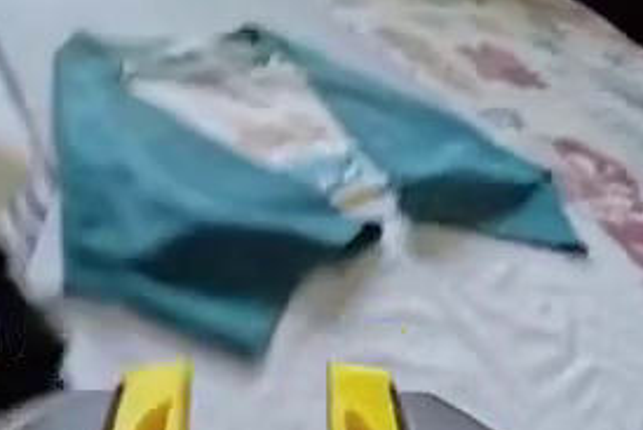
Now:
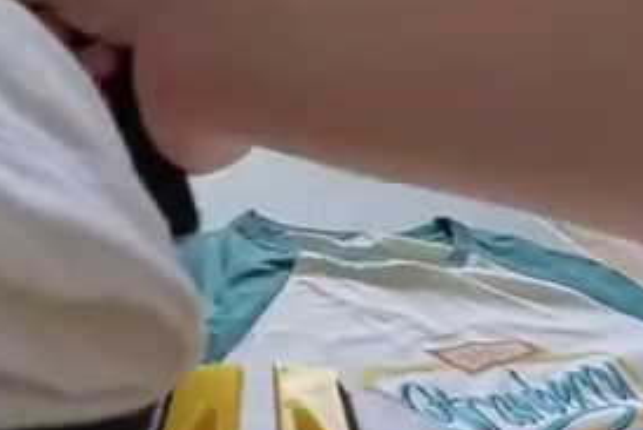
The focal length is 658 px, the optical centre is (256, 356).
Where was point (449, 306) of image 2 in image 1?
[266, 117]
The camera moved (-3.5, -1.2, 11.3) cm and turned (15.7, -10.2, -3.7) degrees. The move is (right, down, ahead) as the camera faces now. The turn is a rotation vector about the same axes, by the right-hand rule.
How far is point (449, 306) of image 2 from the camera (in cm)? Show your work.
In image 1: (266, 117)
Lens distortion: too large to triangulate
Depth by eye ~ 62.3 cm
